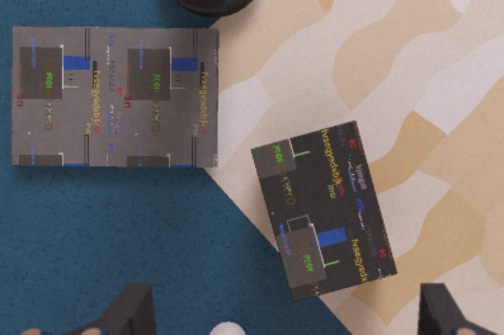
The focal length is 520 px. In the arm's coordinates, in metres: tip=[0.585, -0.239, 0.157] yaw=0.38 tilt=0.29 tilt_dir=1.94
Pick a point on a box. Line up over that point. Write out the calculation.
Box: pixel (324, 211)
Where the gripper would land: (304, 212)
Offset right in the image ≈ 0.015 m
Offset up in the image ≈ 0.002 m
Image right, in the arm's axes = (cos(yaw), sin(yaw)) = (cos(0.38), sin(0.38)) = (0.929, 0.371)
Image up, in the arm's axes = (-sin(yaw), cos(yaw)) = (-0.371, 0.929)
Move = offset right * image right + offset up * image up = 0.015 * (0.929, 0.371) + 0.002 * (-0.371, 0.929) = (0.013, 0.007) m
New position = tip + move = (0.585, -0.239) + (0.013, 0.007) = (0.598, -0.232) m
Distance to move = sqrt(0.013^2 + 0.007^2) = 0.015 m
Lined up already (within 0.02 m)? 0.015 < 0.02, so yes
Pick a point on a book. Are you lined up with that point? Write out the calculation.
Book: pixel (114, 97)
Where the gripper would land: (304, 212)
Offset right in the image ≈ -0.162 m
Offset up in the image ≈ 0.090 m
Image right, in the arm's axes = (cos(yaw), sin(yaw)) = (cos(0.38), sin(0.38)) = (0.929, 0.371)
Image up, in the arm's axes = (-sin(yaw), cos(yaw)) = (-0.371, 0.929)
Move = offset right * image right + offset up * image up = -0.162 * (0.929, 0.371) + 0.090 * (-0.371, 0.929) = (-0.184, 0.024) m
New position = tip + move = (0.585, -0.239) + (-0.184, 0.024) = (0.401, -0.215) m
Distance to move = sqrt((-0.184)^2 + 0.024^2) = 0.186 m
Lined up (within 0.02 m)? 0.186 >= 0.02, so no
